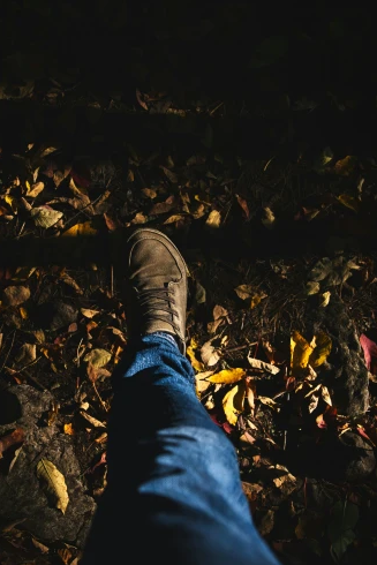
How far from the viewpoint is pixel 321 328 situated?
7.25 feet

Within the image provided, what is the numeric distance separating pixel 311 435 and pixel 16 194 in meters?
1.82

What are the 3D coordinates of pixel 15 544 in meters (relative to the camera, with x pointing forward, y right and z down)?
(1.81, -0.74, 1.13)

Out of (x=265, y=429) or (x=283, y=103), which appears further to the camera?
(x=283, y=103)

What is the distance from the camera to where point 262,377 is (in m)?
2.12

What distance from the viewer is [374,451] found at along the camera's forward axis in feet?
6.92

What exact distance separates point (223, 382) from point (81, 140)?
54.3 inches

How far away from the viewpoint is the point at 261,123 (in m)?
2.42

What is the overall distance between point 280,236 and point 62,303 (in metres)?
1.12

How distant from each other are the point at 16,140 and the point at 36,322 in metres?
0.92

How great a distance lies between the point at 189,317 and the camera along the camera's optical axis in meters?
2.21

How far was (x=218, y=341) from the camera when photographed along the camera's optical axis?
7.10 feet

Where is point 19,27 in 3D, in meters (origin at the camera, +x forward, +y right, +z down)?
(2.37, -0.87, -1.29)

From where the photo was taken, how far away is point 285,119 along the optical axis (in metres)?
2.44

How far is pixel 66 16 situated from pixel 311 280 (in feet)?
6.04

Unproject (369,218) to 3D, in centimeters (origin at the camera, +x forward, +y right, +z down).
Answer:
(239, 91, -31)

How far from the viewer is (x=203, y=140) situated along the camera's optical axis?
92.8 inches

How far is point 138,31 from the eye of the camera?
2441 millimetres

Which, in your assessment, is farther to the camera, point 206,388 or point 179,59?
point 179,59

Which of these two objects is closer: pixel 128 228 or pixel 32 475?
pixel 32 475

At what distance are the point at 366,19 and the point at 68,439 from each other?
8.76 feet
